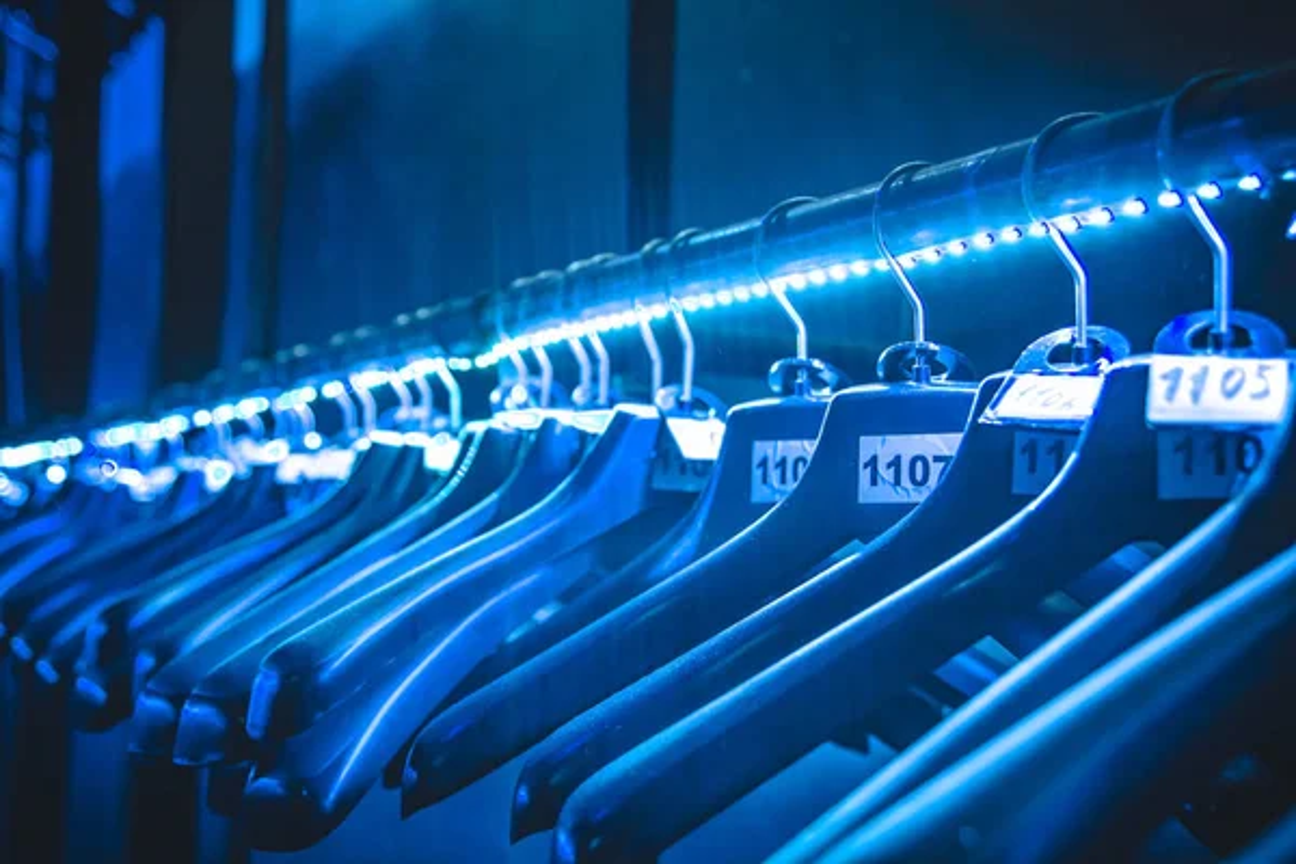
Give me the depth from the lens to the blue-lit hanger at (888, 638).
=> approx. 57.7 cm
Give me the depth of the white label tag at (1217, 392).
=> approx. 59.7 cm
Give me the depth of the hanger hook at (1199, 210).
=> approx. 62.7 cm
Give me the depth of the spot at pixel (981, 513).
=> approx. 67.3 cm
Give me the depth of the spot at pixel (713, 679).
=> approx. 60.6 cm
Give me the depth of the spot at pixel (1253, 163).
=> approx. 59.0 cm
